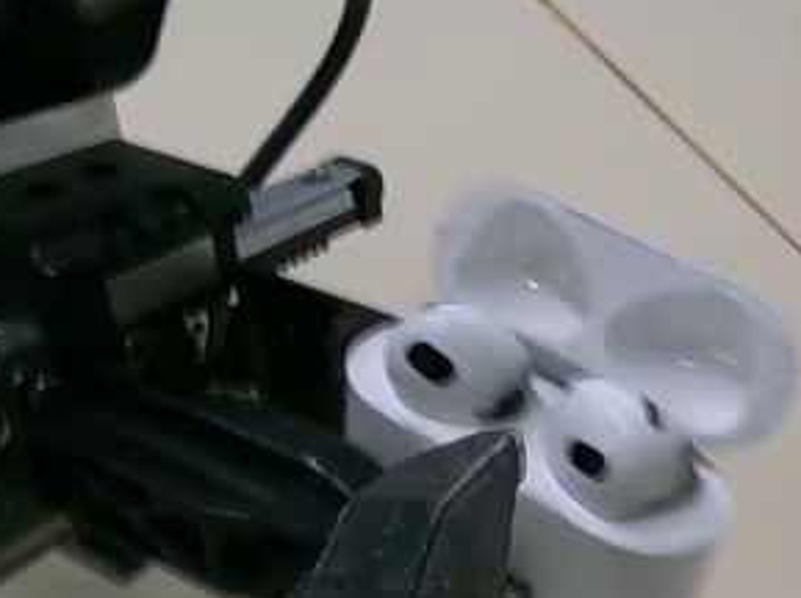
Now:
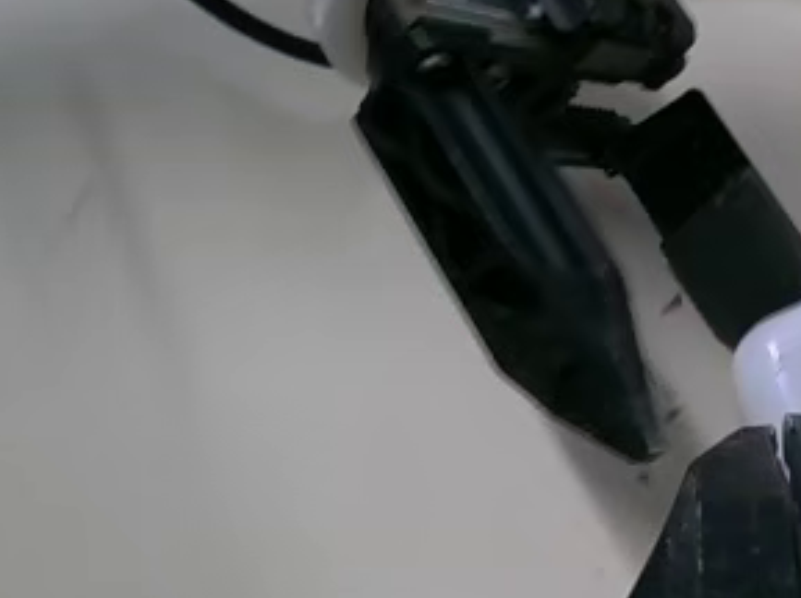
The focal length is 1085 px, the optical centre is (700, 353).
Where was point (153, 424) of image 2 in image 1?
out of view
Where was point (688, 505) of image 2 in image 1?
on the gripper
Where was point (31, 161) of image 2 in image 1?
out of view
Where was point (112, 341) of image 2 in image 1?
out of view
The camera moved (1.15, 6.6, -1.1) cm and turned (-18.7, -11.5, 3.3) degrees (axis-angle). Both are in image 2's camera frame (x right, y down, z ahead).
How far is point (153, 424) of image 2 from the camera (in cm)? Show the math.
In image 1: out of view, so can't triangulate
Depth ≈ 22.2 cm
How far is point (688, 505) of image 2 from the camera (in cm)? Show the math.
In image 1: it moves with the camera, so can't triangulate
Depth ≈ 7.8 cm
